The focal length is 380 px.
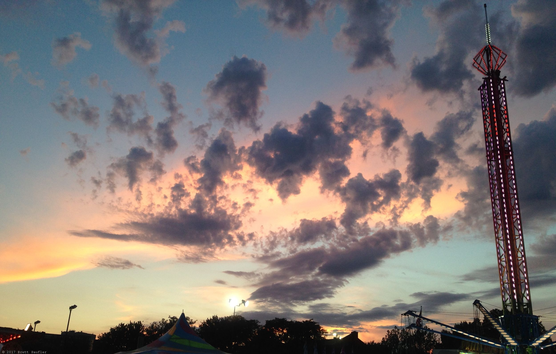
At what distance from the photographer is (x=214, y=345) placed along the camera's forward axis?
79562mm

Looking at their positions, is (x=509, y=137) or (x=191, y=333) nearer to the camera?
(x=191, y=333)

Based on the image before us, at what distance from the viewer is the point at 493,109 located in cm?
4684

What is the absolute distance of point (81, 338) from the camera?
70.8 metres

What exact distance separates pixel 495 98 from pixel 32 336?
60.4 m

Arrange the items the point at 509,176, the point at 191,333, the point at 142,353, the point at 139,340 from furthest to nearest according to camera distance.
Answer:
1. the point at 509,176
2. the point at 139,340
3. the point at 191,333
4. the point at 142,353

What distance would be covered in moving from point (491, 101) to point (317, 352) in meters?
36.7

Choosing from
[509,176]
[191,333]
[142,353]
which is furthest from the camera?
[509,176]

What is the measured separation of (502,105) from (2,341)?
2307 inches

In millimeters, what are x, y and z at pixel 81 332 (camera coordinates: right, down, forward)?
(-36481, 29032, 71500)

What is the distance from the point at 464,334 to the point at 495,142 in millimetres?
22817

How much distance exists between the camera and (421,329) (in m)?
46.3

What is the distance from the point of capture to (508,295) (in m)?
42.4

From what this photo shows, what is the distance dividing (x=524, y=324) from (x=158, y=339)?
3721 centimetres

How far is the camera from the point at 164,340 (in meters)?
29.8

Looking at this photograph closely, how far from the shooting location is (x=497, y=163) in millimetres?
45062

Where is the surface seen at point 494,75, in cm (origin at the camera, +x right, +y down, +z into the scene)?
(2651, -1239, 4709)

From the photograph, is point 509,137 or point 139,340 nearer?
point 139,340

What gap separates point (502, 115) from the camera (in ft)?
153

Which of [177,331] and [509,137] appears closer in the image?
[177,331]

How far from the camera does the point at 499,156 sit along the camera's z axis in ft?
147

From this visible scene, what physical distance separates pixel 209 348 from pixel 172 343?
326 cm

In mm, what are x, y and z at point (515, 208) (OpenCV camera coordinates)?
(26735, 3537, 43188)
